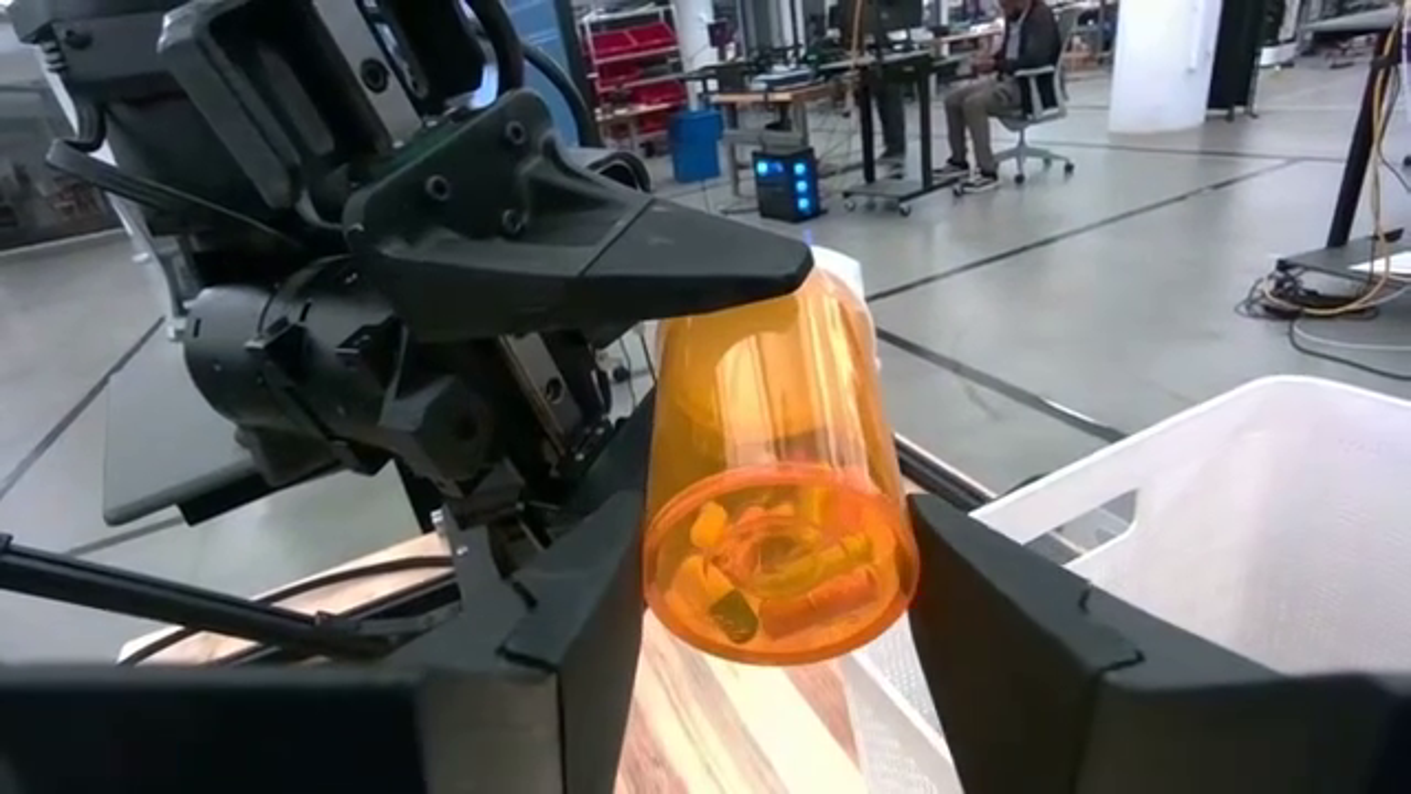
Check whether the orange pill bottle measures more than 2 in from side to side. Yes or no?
No
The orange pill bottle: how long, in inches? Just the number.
2.3
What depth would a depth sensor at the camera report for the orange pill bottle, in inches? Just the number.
3.8
